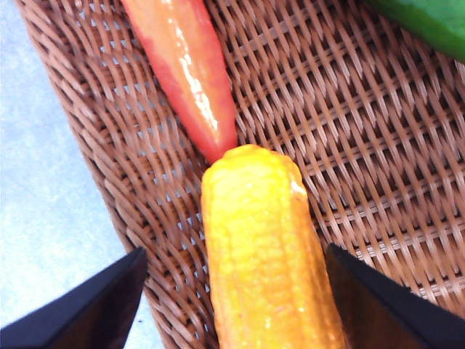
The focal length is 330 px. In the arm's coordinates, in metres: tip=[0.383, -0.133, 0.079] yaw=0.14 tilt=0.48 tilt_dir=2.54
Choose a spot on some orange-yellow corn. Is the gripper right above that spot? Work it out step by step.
Orange-yellow corn: pixel (265, 262)
Going straight down, the gripper lands at: (240, 254)
Gap right in the picture ~ 0.012 m
Gap up in the picture ~ 0.000 m
Picture right, in the arm's axes = (cos(yaw), sin(yaw)) = (cos(0.14), sin(0.14)) = (0.990, 0.140)
Picture up, in the arm's axes = (-sin(yaw), cos(yaw)) = (-0.140, 0.990)
Move = gap right * picture right + gap up * picture up = 0.012 * (0.990, 0.140) + 0.000 * (-0.140, 0.990) = (0.012, 0.002) m
Goal = tip + move = (0.383, -0.133) + (0.012, 0.002) = (0.395, -0.131) m
Length of the move = sqrt(0.012**2 + 0.002**2) = 0.012 m
Lined up (within 0.02 m)? 0.012 < 0.02, so yes
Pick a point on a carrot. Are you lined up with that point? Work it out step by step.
Carrot: pixel (189, 73)
Going straight down, the gripper lands at: (240, 254)
Gap right in the picture ~ -0.023 m
Gap up in the picture ~ 0.071 m
Picture right, in the arm's axes = (cos(yaw), sin(yaw)) = (cos(0.14), sin(0.14)) = (0.990, 0.140)
Picture up, in the arm's axes = (-sin(yaw), cos(yaw)) = (-0.140, 0.990)
Move = gap right * picture right + gap up * picture up = -0.023 * (0.990, 0.140) + 0.071 * (-0.140, 0.990) = (-0.033, 0.067) m
Goal = tip + move = (0.383, -0.133) + (-0.033, 0.067) = (0.350, -0.066) m
Length of the move = sqrt((-0.033)**2 + 0.067**2) = 0.075 m
Lined up (within 0.02 m)? 0.075 >= 0.02, so no
